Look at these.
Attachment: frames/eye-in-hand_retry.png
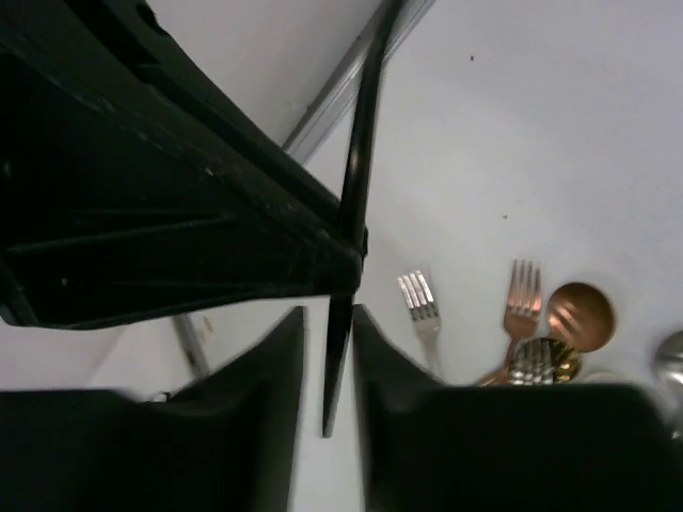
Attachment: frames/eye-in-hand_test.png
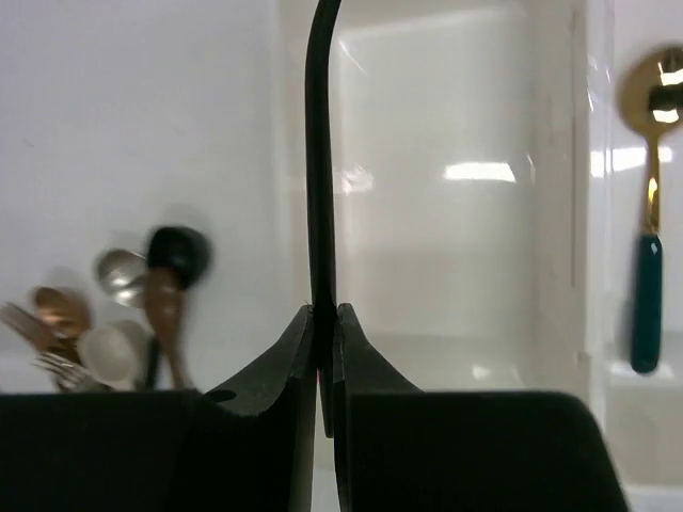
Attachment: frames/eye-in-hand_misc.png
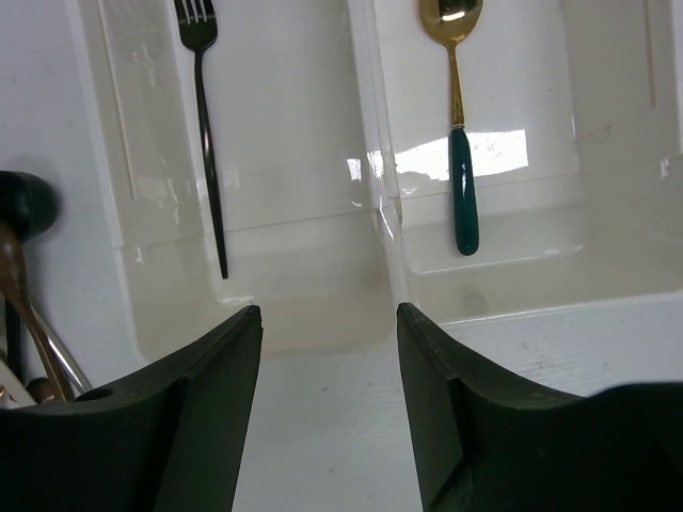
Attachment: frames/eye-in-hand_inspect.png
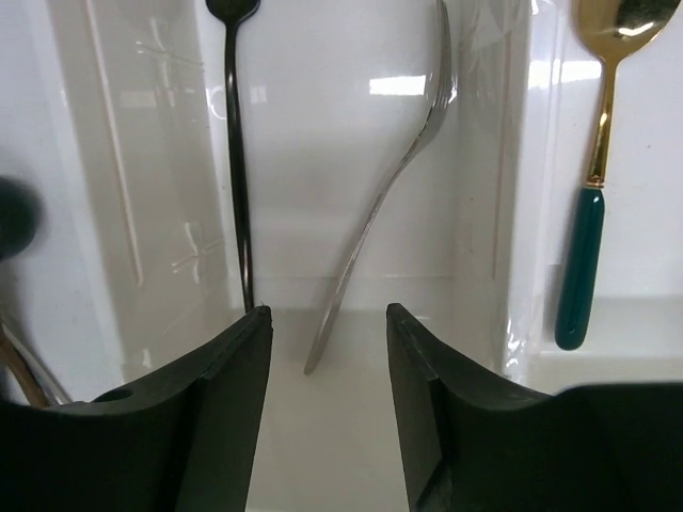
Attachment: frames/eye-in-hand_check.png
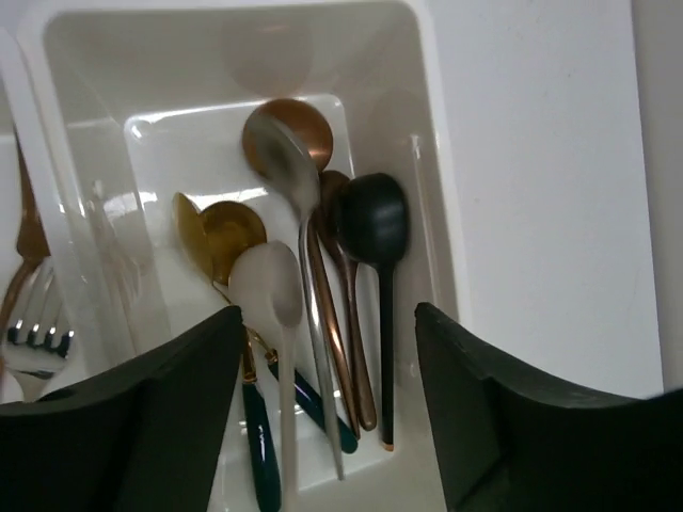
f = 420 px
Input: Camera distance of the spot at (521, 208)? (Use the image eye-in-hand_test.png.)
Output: Estimated at 25.6 centimeters.
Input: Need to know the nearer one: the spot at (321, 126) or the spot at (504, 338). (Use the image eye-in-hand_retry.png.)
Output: Looks like the spot at (504, 338).
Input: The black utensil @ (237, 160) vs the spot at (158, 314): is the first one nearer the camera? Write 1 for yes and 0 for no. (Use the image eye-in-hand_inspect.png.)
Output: 0
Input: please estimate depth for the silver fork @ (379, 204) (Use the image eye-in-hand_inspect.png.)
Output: About 20.8 centimeters from the camera.
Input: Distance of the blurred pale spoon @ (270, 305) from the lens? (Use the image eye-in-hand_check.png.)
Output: Maybe 19.5 centimeters.
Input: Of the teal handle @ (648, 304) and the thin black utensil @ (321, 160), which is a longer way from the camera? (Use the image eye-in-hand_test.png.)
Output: The farther one is the teal handle.
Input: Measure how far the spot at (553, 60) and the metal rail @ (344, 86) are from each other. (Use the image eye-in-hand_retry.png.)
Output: Approximately 26.4 centimeters.
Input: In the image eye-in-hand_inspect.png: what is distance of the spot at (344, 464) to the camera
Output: The camera is 26.3 centimeters from the spot at (344, 464).
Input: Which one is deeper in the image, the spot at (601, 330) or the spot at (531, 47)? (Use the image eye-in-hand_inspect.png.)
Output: I'd go with the spot at (601, 330).
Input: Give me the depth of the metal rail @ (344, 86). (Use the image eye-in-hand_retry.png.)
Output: 55.1 centimeters or so.
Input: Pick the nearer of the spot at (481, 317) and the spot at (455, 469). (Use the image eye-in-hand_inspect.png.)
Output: The spot at (455, 469) is closer to the camera.
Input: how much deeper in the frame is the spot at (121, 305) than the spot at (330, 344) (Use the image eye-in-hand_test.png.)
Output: Approximately 22.6 centimeters.
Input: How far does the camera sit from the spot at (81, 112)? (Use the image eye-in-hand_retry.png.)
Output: Maybe 7.9 centimeters.
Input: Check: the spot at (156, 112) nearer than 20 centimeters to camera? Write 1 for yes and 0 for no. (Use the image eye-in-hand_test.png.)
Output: 0
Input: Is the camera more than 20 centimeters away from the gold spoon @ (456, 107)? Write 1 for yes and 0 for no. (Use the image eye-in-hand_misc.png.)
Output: 1
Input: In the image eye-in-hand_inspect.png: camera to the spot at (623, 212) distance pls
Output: 20.1 centimeters.
